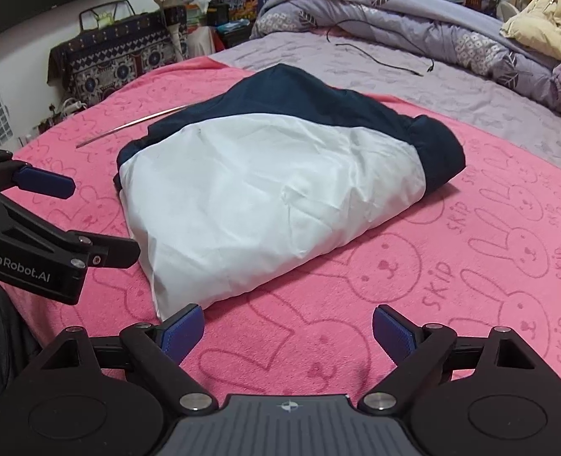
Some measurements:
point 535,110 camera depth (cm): 57.7
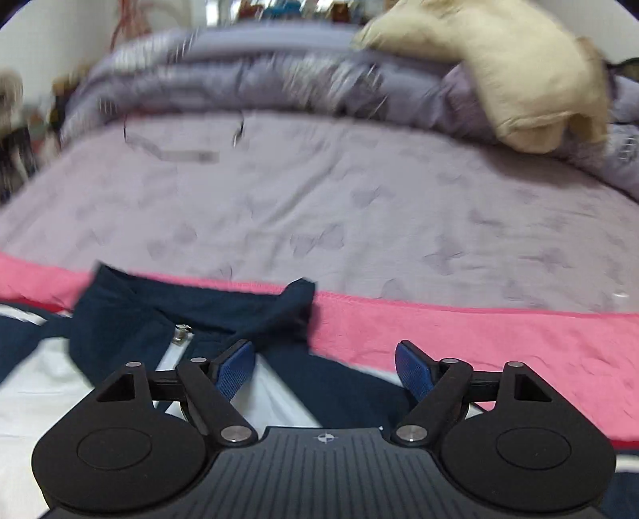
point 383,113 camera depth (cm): 49.9
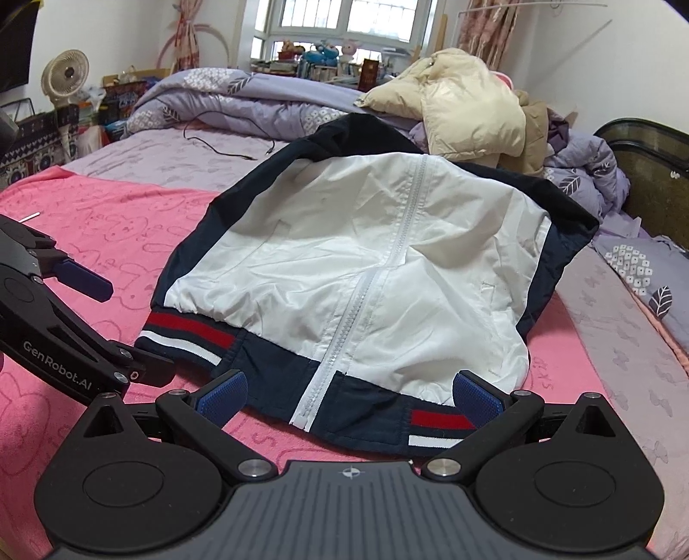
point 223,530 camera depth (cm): 3.8
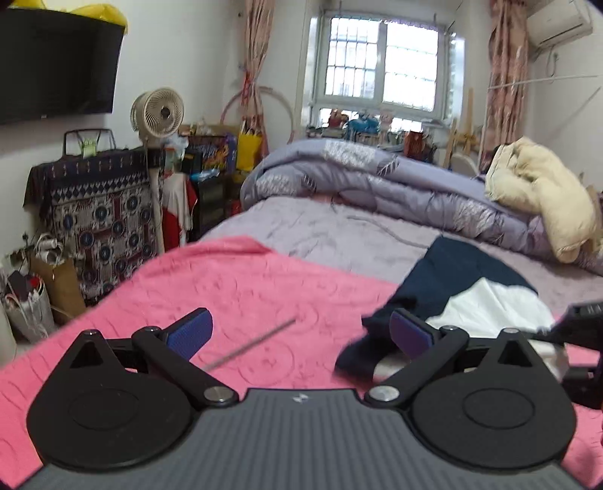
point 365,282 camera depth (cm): 50.8
